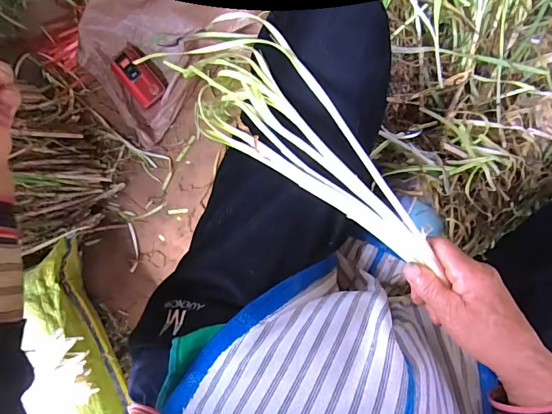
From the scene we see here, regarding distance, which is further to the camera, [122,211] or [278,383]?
[122,211]

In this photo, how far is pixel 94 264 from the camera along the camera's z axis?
75.8cm

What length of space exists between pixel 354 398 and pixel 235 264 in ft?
0.483

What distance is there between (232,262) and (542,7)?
2.192 ft

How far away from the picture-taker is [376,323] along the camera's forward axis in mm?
336

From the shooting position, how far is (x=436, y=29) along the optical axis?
0.575 meters

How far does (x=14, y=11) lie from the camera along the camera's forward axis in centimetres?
77.6

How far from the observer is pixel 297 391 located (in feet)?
0.931

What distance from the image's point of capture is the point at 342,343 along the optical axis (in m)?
0.316

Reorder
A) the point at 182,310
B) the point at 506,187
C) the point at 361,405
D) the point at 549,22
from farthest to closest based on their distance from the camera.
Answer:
the point at 549,22 → the point at 506,187 → the point at 182,310 → the point at 361,405

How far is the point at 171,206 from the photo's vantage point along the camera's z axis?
761mm

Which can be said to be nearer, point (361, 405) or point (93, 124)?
point (361, 405)

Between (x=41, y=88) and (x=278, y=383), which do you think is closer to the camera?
(x=278, y=383)

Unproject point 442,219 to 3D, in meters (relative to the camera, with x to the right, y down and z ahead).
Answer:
(0.217, 0.017, 0.523)

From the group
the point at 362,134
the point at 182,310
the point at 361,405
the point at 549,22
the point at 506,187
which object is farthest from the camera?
the point at 549,22

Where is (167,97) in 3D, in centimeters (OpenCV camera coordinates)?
(-20.0, -20.2, 74.6)

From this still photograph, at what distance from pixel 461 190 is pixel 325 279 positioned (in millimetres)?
259

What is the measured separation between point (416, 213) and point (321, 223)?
0.574 feet

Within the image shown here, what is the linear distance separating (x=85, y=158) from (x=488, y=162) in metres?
0.655

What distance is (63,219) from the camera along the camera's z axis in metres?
0.692

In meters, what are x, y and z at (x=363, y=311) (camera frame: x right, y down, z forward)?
(0.076, 0.091, 0.349)

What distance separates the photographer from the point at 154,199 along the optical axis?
754mm

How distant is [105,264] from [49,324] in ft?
0.561
